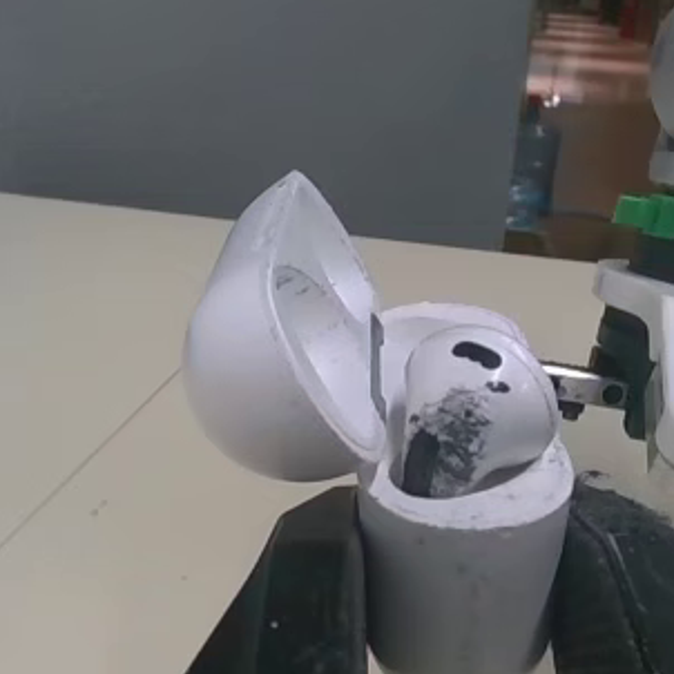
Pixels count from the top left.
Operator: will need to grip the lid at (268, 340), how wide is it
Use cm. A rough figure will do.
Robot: around 2cm
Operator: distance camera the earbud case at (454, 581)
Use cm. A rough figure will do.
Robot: around 8cm
